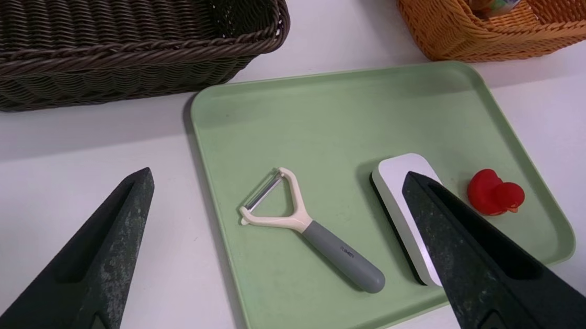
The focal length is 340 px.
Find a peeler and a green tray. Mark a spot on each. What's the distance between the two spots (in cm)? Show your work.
Peeler: at (366, 275), depth ≈ 29.4 cm
Green tray: at (320, 124), depth ≈ 36.9 cm
Gap in the image plane ≈ 14.9 cm
Depth gap = 36.9 - 29.4 = 7.5 cm
Distance = √(gap in the image plane² + depth gap²) = √(14.9² + 7.5²) = 16.7 cm
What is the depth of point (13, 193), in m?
0.284
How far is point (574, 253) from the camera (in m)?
0.361
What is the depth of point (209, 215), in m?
0.310
